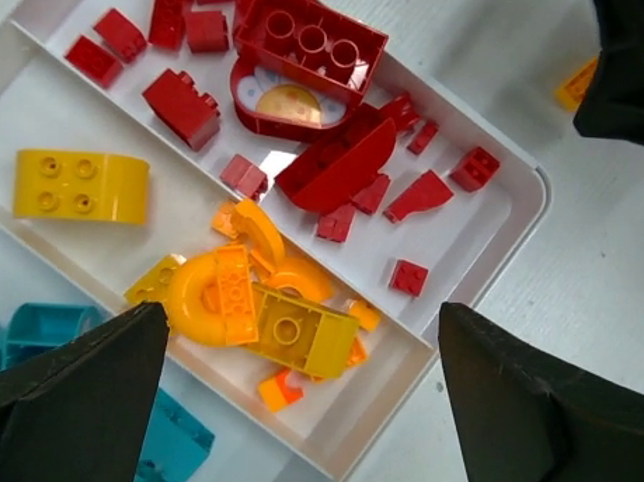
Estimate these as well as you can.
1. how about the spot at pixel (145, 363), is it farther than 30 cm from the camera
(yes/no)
No.
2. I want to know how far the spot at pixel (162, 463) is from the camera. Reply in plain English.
Roughly 25.3 cm from the viewpoint.
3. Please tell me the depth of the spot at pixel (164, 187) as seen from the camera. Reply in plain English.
The camera is 29.1 cm from the spot at pixel (164, 187).
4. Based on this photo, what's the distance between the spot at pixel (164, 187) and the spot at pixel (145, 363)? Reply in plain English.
Best guess: 17.4 cm.
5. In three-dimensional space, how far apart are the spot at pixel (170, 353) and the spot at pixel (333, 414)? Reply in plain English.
~9.4 cm
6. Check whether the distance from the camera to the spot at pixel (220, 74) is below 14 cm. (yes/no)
No.
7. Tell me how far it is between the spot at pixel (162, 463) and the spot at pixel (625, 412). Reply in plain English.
About 23.0 cm apart.
